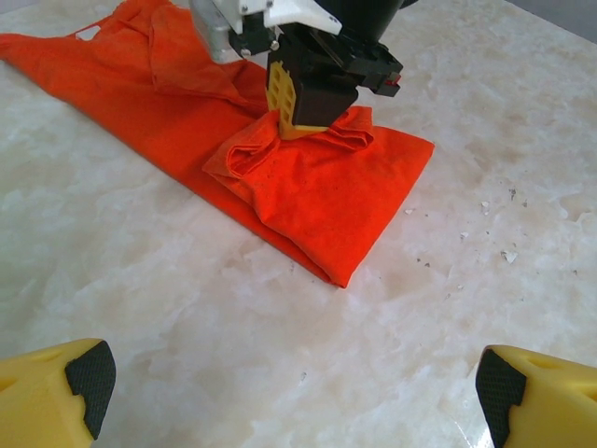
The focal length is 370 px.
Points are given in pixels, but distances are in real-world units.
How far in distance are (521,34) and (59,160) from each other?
2.087 ft

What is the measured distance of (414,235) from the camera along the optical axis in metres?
0.328

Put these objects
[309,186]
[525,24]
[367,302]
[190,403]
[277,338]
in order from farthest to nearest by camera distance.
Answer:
1. [525,24]
2. [309,186]
3. [367,302]
4. [277,338]
5. [190,403]

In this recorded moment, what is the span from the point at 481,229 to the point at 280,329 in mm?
211

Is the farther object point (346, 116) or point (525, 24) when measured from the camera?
point (525, 24)

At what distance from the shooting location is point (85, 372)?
8.4 cm

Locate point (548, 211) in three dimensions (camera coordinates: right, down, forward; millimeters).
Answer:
(254, -16, 361)

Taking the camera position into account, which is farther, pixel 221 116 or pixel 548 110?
pixel 548 110

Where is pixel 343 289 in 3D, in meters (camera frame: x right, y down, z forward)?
(0.041, 0.050, 0.293)

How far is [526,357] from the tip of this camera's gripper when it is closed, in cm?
5.4

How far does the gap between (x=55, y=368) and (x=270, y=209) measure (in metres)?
0.230

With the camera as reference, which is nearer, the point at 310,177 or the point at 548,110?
the point at 310,177

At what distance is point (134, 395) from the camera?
0.780ft

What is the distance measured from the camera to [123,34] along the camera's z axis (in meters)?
0.399

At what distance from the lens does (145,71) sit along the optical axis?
381 millimetres

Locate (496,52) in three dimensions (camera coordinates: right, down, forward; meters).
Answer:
(0.286, -0.244, 0.507)

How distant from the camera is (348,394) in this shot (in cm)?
25.2

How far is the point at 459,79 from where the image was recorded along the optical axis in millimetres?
463

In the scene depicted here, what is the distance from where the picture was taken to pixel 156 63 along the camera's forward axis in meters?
0.380

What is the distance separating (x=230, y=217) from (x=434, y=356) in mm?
195

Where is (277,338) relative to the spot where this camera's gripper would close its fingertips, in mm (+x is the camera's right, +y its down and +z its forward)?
(-12, 47, 174)

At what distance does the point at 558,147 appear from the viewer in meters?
0.413

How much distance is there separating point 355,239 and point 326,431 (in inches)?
5.44

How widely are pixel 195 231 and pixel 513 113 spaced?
398mm

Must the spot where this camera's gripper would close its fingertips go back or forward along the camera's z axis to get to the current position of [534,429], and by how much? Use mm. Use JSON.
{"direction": "back", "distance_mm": 20}

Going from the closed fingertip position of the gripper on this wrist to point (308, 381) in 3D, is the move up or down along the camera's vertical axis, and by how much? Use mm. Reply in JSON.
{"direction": "down", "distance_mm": 73}

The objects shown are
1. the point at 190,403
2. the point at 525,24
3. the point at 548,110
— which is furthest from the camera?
the point at 525,24
